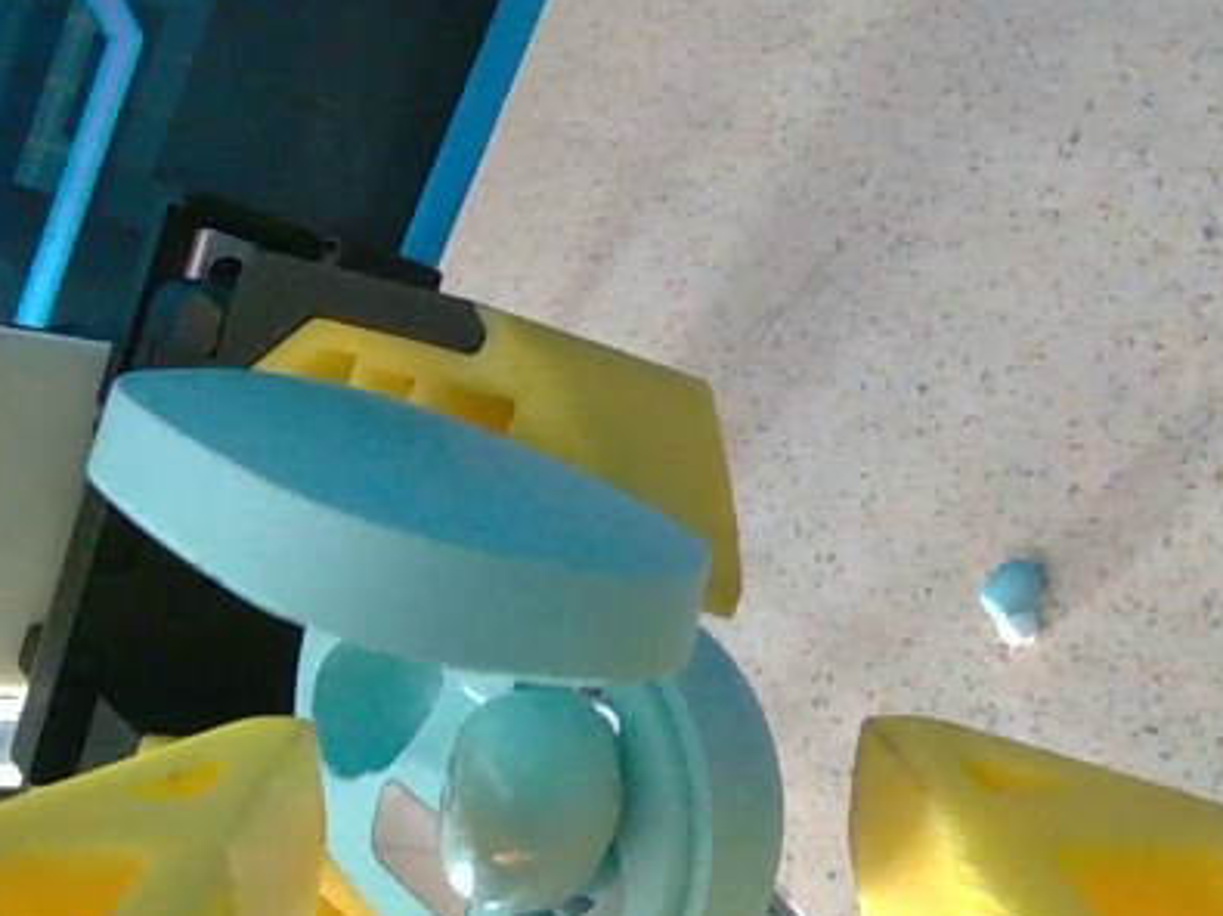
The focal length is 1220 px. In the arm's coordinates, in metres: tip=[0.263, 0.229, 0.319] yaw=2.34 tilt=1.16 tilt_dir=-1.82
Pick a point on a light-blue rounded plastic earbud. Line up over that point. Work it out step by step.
Light-blue rounded plastic earbud: pixel (534, 796)
Going straight down, the gripper lands at: (643, 781)
Error right in the picture: about -0.006 m
Error up in the picture: about -0.001 m
Picture right, in the arm's axes = (cos(yaw), sin(yaw)) = (cos(2.34), sin(2.34)) = (-0.696, 0.718)
Picture up, in the arm's axes = (-sin(yaw), cos(yaw)) = (-0.718, -0.696)
Move = error right * picture right + error up * picture up = -0.006 * (-0.696, 0.718) + (-0.001) * (-0.718, -0.696) = (0.005, -0.004) m
Target = tip + move = (0.263, 0.229) + (0.005, -0.004) = (0.268, 0.225) m
Distance to move = sqrt(0.005^2 + (-0.004)^2) = 0.006 m
Lined up already (within 0.02 m)? 0.006 < 0.02, so yes
